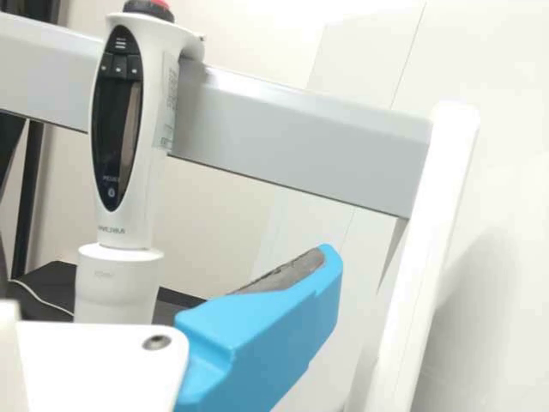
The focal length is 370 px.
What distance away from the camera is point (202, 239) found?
99.8 centimetres

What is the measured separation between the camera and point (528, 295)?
20.6 centimetres

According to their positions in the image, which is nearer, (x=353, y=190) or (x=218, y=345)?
(x=218, y=345)

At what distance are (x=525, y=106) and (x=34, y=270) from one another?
1177 mm

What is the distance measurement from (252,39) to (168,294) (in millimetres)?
696

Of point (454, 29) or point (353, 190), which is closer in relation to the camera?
point (353, 190)

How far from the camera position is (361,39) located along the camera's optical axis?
363mm

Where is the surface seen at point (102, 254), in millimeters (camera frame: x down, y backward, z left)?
(21, -163, 76)

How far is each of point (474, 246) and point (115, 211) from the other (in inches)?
8.19

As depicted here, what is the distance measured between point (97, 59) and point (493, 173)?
236mm

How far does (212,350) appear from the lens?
0.231 feet

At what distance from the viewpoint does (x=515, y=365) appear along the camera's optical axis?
0.679 feet

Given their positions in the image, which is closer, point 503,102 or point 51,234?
point 503,102

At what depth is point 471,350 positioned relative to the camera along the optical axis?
0.229 meters

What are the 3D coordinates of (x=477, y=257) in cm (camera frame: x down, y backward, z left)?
(3.2, -23.3, -12.3)

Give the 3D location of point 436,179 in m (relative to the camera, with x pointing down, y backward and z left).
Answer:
(-0.012, -0.180, -0.076)

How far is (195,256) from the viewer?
101.4cm

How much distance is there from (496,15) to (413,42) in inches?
2.69

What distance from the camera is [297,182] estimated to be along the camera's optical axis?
18.9cm

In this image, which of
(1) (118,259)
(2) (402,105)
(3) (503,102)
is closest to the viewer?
(1) (118,259)

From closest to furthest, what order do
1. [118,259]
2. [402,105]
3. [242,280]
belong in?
[118,259] → [402,105] → [242,280]

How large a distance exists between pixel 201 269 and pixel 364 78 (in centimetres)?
78.4

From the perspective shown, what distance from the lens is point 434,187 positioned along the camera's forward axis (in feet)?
0.591
